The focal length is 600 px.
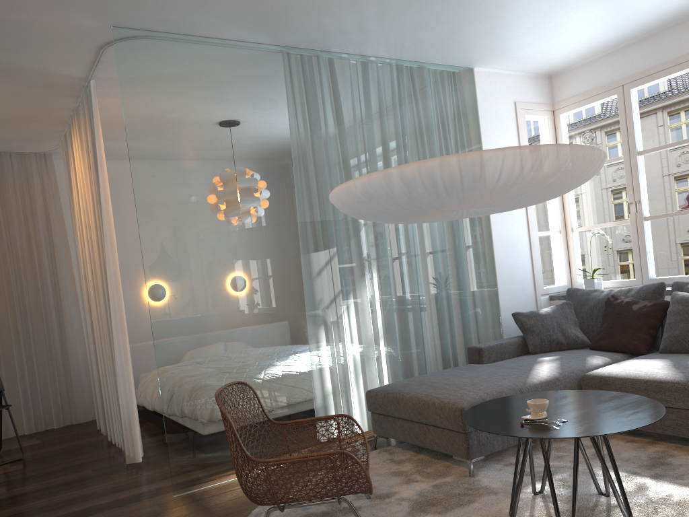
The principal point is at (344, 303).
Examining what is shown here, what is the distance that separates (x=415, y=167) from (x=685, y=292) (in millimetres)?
2490

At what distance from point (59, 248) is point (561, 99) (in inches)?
197

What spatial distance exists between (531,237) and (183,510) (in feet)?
11.9

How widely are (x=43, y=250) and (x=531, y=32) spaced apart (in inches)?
190

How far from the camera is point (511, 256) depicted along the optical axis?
511 centimetres

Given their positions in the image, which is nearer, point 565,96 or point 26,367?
point 565,96

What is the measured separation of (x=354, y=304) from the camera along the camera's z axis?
427cm

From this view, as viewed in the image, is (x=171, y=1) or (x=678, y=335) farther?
(x=678, y=335)

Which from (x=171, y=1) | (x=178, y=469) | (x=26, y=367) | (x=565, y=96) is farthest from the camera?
(x=26, y=367)

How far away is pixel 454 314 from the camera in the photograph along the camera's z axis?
4.75 meters

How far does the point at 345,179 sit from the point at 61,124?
267 centimetres

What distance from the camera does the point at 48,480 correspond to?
13.9 ft

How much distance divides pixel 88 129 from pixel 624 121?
419 cm

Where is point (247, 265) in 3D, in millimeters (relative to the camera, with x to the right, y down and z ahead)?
(-628, -243, 3843)

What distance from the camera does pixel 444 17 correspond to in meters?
3.88

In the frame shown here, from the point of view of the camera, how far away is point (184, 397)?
3606 millimetres

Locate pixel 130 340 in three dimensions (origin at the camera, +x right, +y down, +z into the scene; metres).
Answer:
(-2.38, 0.42, 6.61)

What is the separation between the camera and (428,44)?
432cm

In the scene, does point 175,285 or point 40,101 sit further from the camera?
point 40,101

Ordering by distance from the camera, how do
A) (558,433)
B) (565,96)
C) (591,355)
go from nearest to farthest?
1. (558,433)
2. (591,355)
3. (565,96)

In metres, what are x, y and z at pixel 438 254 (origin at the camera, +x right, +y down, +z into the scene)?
(0.74, -0.38, 4.68)

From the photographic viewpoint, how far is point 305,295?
4.06 m

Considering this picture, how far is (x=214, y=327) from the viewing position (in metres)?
3.72
